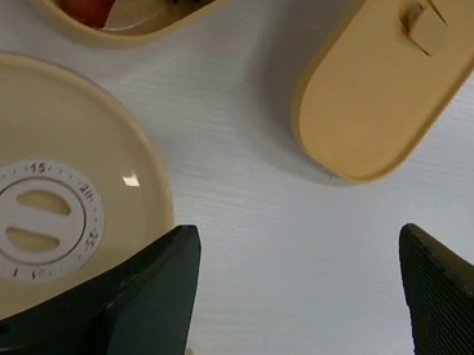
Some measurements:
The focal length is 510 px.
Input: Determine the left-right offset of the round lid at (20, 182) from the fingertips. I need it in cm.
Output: I'd say 9.1 cm to the left.
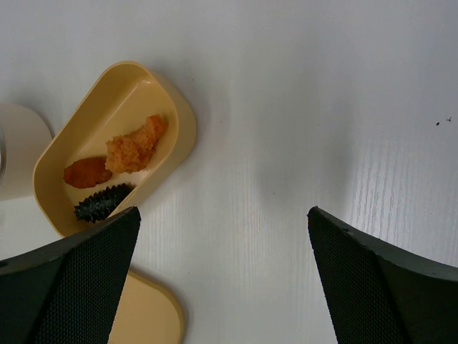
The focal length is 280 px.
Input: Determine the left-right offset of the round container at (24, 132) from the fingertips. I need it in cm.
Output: I'd say 21.6 cm to the left.
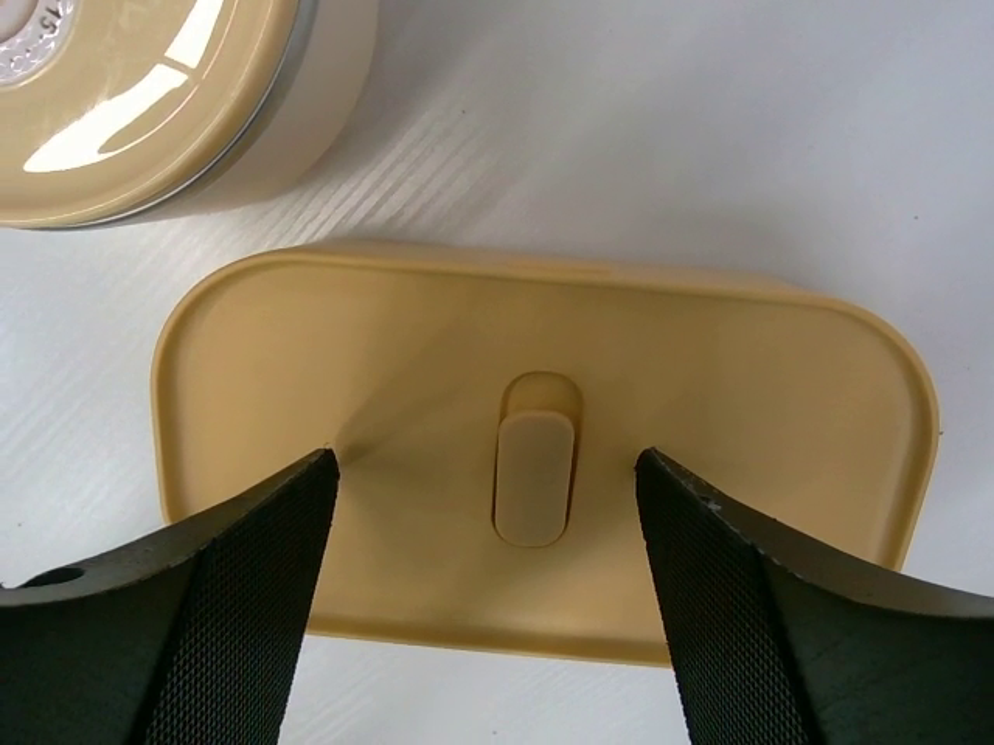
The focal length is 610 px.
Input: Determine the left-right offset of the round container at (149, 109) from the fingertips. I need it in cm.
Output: I'd say 5.7 cm to the left.
